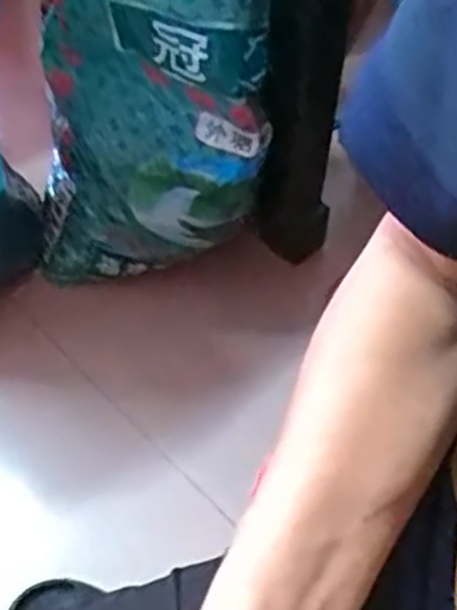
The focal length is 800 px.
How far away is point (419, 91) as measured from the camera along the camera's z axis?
1.071ft

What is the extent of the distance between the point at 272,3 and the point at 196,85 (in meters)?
0.11

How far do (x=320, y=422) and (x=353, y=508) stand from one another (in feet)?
0.13

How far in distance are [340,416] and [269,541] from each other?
6.3 cm

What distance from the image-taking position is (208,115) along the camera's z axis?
0.82 metres

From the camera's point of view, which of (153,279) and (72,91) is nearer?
(72,91)

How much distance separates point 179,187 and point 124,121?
9.3 cm

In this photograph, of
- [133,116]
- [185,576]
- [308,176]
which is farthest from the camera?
[308,176]

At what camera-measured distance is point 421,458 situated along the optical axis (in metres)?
0.37

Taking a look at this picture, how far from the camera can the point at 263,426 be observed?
3.340 ft

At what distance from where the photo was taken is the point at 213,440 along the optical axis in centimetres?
100.2

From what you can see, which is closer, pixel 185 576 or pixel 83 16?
pixel 185 576

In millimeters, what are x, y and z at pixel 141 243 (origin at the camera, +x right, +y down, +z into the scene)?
(-105, -75, 964)

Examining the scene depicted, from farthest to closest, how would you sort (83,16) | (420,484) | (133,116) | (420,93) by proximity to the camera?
(133,116) > (83,16) > (420,484) > (420,93)

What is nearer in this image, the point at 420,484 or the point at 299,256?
the point at 420,484

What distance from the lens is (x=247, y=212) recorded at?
963mm

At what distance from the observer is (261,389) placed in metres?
1.02

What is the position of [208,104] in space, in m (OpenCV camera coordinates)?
(-0.021, -0.207, 0.817)

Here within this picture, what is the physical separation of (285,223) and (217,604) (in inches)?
28.92

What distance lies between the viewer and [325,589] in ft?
1.10

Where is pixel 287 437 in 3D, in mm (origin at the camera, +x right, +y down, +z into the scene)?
(27, 60, 363)

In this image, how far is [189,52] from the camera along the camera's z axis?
2.394ft

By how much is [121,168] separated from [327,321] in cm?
53.7
